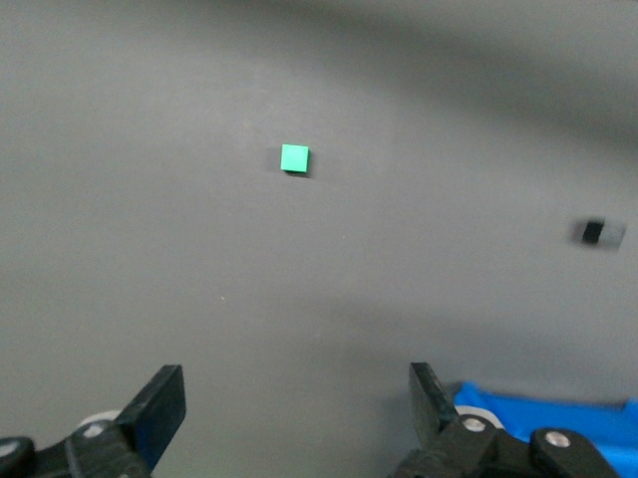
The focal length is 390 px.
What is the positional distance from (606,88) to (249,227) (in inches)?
22.33

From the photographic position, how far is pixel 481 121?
1.868 feet

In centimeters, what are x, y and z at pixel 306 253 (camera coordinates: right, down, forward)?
(-2.4, 1.6, 59.4)

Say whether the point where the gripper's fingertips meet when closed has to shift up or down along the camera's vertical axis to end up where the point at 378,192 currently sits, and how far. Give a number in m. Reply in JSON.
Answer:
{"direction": "up", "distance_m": 0.139}

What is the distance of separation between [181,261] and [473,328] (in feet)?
1.535

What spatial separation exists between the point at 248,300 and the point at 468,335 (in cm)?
35.1

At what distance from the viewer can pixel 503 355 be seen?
2.018 ft

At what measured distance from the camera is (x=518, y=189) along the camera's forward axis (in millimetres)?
582

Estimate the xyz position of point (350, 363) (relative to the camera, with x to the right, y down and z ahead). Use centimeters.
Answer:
(4.5, 19.3, 61.7)

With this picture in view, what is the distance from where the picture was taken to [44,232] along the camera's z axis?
0.591 metres

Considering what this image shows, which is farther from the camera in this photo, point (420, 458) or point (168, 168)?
point (168, 168)

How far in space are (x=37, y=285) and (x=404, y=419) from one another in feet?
2.046

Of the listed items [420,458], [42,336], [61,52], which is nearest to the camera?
[420,458]

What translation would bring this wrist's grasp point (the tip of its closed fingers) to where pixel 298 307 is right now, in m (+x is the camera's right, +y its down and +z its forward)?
(-0.026, 0.038, 0.441)

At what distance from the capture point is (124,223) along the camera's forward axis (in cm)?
58.9

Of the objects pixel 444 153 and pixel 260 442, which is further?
pixel 260 442

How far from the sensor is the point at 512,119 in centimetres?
56.9

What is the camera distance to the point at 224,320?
0.608 metres

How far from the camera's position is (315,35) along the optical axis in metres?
0.554

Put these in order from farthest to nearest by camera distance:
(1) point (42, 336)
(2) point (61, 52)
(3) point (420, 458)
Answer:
(1) point (42, 336) > (2) point (61, 52) > (3) point (420, 458)

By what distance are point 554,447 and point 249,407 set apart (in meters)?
0.602

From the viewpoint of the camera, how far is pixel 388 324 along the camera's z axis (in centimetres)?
60.9

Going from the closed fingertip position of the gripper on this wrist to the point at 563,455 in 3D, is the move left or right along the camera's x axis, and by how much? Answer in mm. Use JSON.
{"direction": "right", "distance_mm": 67}

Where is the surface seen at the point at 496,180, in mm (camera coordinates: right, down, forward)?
(264, -94, 580)

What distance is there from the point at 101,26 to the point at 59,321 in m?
0.452

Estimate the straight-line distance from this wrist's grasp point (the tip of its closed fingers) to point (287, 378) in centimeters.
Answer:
48.4
